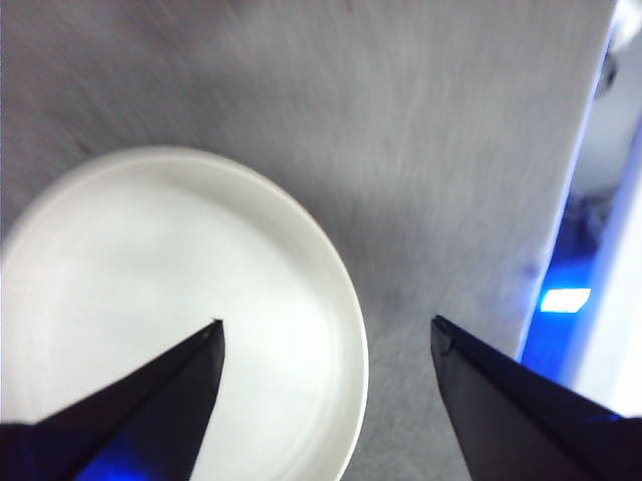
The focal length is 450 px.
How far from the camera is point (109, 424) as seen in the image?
0.077 meters

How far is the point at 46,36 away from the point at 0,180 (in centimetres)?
9.1

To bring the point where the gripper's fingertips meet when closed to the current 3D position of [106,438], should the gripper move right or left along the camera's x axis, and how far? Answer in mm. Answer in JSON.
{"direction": "left", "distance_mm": 36}

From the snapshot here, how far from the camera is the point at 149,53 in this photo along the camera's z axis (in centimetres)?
26.4

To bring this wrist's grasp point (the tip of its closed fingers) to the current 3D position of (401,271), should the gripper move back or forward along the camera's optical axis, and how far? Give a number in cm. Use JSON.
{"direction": "forward", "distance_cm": 10.8}

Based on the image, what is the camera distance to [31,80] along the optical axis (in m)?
0.275

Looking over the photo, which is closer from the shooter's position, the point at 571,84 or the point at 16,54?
the point at 571,84

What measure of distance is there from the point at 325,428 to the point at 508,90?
199mm

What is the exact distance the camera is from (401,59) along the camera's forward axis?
244 mm

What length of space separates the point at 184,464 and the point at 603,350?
21.0 cm

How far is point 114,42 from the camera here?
0.876 ft

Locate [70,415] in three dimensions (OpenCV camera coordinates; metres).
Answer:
(-0.045, 0.031, 0.081)

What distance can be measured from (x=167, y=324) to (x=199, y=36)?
164 millimetres

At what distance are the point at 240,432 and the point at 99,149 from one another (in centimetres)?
18.0

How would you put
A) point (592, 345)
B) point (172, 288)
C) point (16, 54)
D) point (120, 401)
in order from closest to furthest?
point (120, 401) < point (592, 345) < point (172, 288) < point (16, 54)

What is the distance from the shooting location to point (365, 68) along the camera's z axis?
24.7 centimetres

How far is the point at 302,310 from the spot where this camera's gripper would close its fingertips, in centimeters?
11.3

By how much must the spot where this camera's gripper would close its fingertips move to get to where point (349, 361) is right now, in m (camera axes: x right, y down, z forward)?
(0.011, 0.035, 0.103)

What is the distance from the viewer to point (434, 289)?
0.238m

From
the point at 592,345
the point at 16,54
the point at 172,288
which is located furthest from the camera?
the point at 16,54

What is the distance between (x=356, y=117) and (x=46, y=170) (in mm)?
186

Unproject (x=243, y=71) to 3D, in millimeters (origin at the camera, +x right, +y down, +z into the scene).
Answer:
(-48, -95, 256)

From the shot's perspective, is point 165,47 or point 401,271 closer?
point 401,271

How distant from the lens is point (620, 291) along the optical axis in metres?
0.228

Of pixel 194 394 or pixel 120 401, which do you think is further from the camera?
pixel 194 394

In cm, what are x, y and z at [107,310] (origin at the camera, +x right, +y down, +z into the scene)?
(-12.4, 3.9, 25.7)

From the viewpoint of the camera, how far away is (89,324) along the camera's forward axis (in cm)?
25.7
